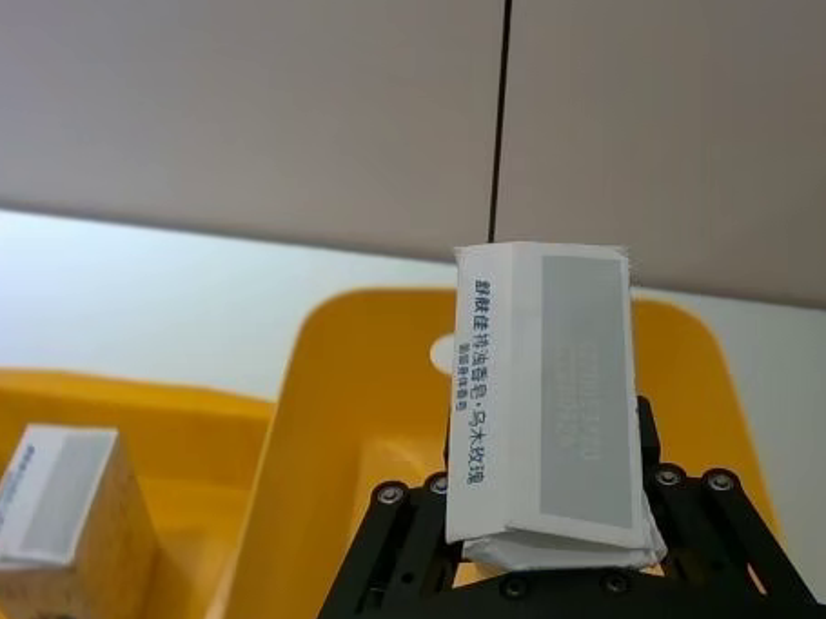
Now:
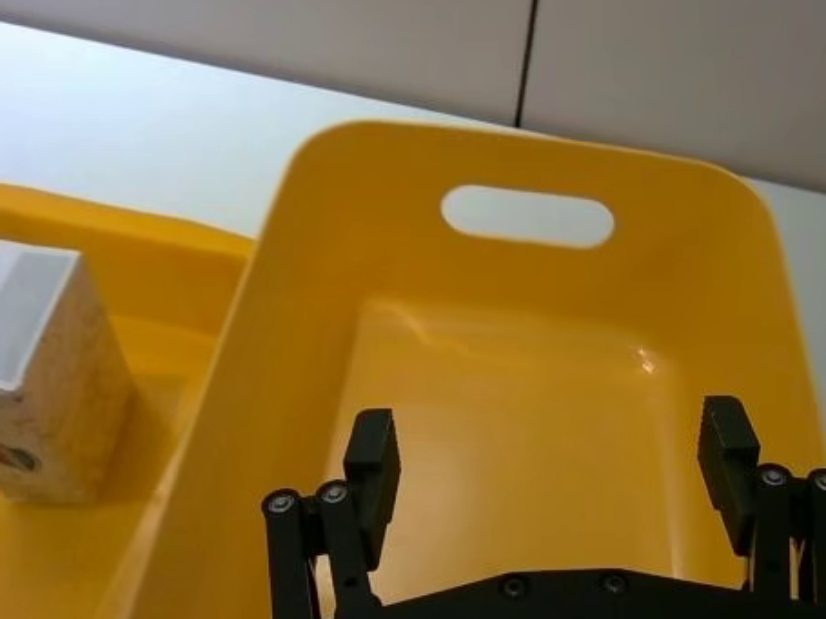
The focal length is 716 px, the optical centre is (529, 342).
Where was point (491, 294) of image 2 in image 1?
hidden
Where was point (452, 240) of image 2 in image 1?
[440, 382]
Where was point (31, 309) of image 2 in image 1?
[80, 486]
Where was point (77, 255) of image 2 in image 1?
[115, 432]
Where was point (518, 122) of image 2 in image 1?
hidden
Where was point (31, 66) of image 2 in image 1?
[46, 252]
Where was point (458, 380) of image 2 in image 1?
hidden
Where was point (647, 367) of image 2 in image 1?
hidden
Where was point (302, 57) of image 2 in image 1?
[290, 222]
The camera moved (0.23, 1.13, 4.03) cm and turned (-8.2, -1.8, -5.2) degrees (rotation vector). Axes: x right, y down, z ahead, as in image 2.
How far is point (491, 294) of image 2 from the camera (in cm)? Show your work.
Match in image 1: hidden, so can't triangulate
Estimated depth ≈ 37.5 cm
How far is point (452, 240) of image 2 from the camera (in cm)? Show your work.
Match in image 1: (440, 382)
Lens distortion: small
Corrected for the turn = (440, 382) rotated by (8.2, 1.8, 5.2) degrees = (464, 272)
Shift in y = 272 - 240 = 32 px
Pixels from centre = 272 - 342 = -70 px
Depth = (focal length * move down - pixels from centre * move ahead) / shift = (716 * 1.13 - (-70) * 4.03) / 32 = (809.08 - (-282.1)) / 32 = 1091.18 / 32 = 34.1 cm
